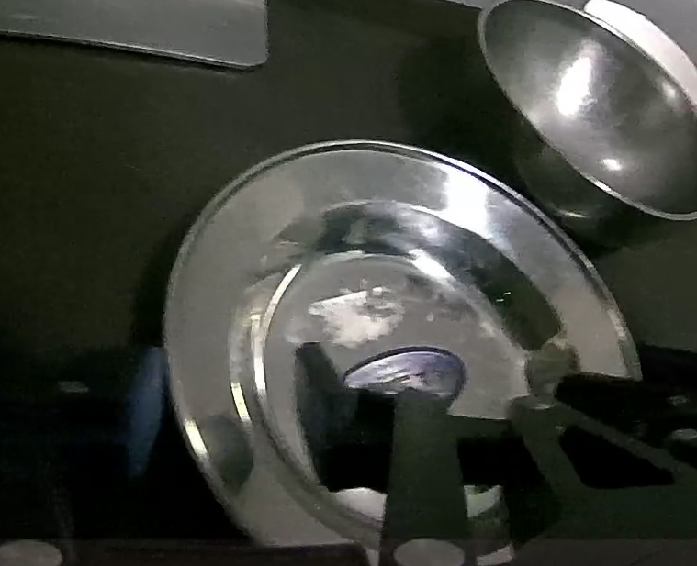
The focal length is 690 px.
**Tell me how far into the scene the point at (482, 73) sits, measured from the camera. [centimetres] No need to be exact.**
24 cm

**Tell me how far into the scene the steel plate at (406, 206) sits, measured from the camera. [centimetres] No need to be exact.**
23 cm

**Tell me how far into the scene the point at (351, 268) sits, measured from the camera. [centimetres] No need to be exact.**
22 cm

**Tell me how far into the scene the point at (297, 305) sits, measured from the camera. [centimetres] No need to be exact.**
21 cm

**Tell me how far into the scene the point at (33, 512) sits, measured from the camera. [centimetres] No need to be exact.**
7 cm

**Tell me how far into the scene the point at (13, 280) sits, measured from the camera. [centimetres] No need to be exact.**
18 cm

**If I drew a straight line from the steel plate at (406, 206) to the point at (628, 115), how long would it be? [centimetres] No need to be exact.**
14 cm

